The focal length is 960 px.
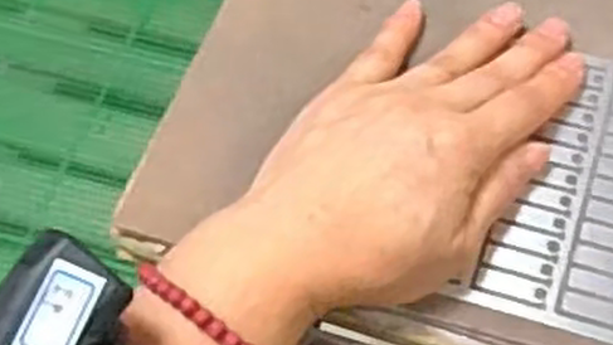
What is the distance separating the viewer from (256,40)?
425 millimetres

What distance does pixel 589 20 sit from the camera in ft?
1.349

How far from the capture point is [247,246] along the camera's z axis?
0.330m

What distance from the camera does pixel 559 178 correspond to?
14.74 inches

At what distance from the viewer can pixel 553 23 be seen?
40.0 centimetres

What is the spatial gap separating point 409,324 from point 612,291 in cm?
7.6

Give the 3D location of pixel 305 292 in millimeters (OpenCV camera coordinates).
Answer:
(0, 40, 327)

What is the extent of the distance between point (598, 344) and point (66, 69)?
40.47 inches

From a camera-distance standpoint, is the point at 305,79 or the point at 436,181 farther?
the point at 305,79

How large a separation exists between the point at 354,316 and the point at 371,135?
0.070 meters

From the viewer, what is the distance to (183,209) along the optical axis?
39.7 centimetres

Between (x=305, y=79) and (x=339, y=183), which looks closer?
(x=339, y=183)

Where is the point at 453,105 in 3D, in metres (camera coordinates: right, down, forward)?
(0.056, -0.025, 0.360)

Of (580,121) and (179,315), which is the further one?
(580,121)

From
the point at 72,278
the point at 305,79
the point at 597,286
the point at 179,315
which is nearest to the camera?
the point at 72,278

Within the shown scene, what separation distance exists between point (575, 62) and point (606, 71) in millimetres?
16

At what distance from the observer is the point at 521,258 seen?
1.183 ft

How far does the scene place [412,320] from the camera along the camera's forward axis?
361 mm

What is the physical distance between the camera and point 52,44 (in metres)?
1.289

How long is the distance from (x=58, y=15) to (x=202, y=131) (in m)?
0.969

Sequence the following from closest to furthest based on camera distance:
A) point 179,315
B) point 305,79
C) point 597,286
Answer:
1. point 179,315
2. point 597,286
3. point 305,79

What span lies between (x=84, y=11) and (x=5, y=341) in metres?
1.094

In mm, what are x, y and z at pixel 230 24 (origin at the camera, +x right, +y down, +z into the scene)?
(-33, -66, 429)
